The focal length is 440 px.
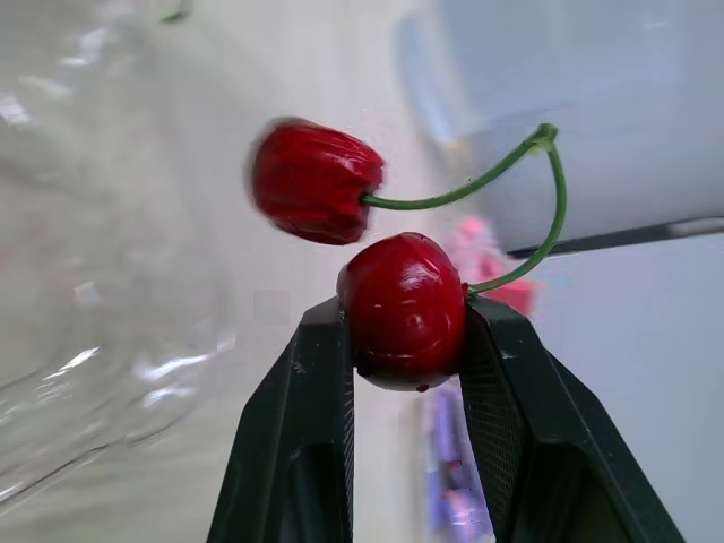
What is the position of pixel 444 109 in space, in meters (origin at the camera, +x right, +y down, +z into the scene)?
(0.093, -0.184, 0.501)

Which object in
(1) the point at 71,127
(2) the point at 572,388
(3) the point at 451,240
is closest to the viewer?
(2) the point at 572,388

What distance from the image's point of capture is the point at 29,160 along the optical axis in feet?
0.557

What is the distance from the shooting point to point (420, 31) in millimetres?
488

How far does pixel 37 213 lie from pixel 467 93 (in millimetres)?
433

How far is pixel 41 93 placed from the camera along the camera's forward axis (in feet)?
0.578

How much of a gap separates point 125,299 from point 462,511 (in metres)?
0.340

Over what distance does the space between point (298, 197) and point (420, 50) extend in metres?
0.463

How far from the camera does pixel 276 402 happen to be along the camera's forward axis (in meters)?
0.064

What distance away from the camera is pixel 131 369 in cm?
19.1

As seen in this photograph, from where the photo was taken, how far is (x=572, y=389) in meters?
0.064

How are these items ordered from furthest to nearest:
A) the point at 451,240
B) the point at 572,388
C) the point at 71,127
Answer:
the point at 451,240 > the point at 71,127 > the point at 572,388

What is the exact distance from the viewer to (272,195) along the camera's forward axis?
93mm

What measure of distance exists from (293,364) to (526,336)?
38 mm

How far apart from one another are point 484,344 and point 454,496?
373 millimetres

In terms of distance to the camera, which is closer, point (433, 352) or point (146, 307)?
point (433, 352)

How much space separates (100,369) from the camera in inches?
7.10

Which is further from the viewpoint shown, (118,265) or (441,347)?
(118,265)

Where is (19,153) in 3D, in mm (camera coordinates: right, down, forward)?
(-129, -45, 167)

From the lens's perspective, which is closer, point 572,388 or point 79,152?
point 572,388

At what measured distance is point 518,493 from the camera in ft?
0.204

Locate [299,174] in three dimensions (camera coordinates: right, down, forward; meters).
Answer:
(-0.013, -0.020, 0.090)

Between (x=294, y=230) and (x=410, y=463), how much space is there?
13.25 inches
